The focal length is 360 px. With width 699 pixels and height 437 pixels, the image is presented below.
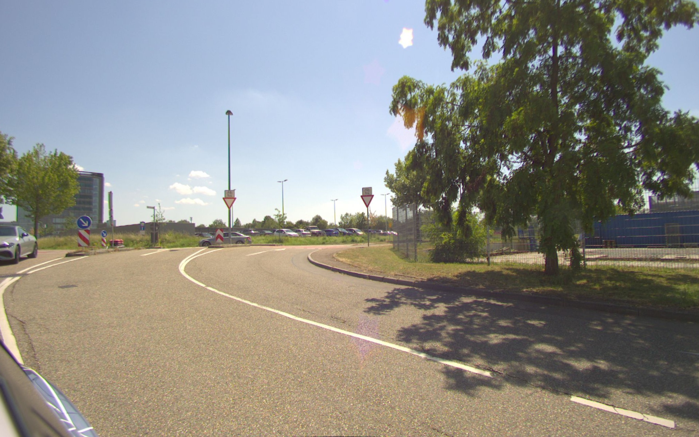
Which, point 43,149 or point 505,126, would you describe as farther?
point 43,149

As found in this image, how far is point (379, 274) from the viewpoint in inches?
378

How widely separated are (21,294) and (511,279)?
430 inches

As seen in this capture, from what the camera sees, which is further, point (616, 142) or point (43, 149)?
point (43, 149)

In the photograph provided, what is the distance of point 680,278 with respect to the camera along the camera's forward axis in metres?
7.26

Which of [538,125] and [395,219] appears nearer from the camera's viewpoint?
[538,125]

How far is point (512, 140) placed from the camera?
288 inches

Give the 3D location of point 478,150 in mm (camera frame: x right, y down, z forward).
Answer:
(3242, -1566, 8746)

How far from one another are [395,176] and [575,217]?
25.5 metres

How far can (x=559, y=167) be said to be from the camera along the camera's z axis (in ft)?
22.9

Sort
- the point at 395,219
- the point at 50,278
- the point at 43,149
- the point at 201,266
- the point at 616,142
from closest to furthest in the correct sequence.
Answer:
the point at 616,142, the point at 50,278, the point at 201,266, the point at 395,219, the point at 43,149

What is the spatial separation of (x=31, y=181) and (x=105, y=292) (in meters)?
33.8

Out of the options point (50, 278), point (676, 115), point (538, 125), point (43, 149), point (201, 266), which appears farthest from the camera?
point (43, 149)

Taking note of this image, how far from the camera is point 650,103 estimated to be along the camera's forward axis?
5.95 m

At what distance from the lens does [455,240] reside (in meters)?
11.8

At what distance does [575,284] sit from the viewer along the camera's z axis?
736 cm

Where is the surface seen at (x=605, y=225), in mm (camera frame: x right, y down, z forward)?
(4742, 138, 6581)

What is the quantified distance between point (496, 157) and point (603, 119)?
260cm

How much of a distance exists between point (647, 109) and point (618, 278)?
11.4 ft

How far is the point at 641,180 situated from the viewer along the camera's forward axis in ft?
20.2

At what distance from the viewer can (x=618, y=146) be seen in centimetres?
665

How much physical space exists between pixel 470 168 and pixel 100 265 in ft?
42.4

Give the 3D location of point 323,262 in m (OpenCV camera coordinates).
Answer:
(-0.75, 1.56, 12.94)
